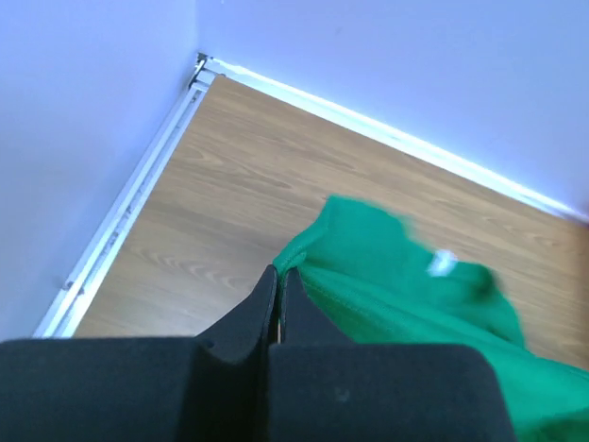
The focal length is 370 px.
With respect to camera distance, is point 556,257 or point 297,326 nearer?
point 297,326

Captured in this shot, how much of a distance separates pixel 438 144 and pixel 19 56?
0.591m

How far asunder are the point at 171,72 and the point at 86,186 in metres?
0.229

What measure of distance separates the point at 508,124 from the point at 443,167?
0.388 feet

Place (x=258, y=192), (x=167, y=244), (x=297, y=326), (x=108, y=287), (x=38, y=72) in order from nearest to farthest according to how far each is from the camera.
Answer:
(x=297, y=326) → (x=38, y=72) → (x=108, y=287) → (x=167, y=244) → (x=258, y=192)

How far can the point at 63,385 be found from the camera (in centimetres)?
3.1

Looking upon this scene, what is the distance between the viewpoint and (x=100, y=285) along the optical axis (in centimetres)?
44.8

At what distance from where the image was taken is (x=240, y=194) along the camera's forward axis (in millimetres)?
536

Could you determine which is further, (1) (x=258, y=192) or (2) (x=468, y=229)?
(2) (x=468, y=229)

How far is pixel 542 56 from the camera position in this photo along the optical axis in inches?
18.48

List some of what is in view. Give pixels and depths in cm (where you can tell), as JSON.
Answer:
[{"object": "table", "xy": [229, 184], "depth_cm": 53.8}, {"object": "white label", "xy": [442, 263]}, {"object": "green shirt", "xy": [390, 271]}]

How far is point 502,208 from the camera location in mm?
639

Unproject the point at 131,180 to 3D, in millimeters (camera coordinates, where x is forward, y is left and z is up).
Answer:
(522, 230, 56)

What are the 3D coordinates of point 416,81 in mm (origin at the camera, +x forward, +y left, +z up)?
(557, -185, 210)

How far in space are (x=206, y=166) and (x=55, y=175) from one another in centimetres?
20.6

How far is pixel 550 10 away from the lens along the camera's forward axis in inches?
16.72

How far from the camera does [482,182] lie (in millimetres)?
650

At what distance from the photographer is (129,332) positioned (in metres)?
0.434
